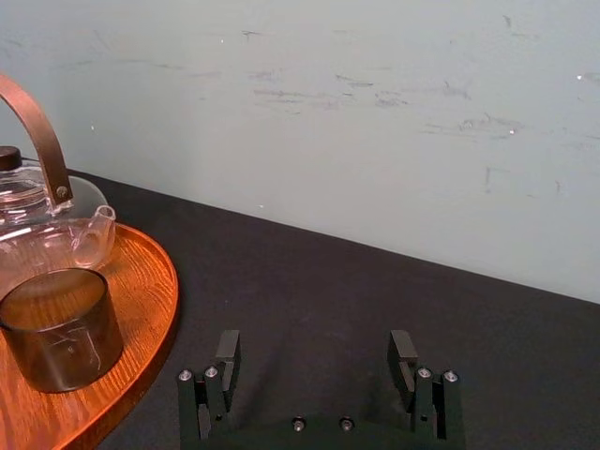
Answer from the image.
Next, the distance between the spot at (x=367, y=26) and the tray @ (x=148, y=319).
Roughly 13.1 inches.
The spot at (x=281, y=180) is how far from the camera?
Roughly 18.0 inches.
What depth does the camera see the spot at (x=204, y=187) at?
It's 20.0 inches away.
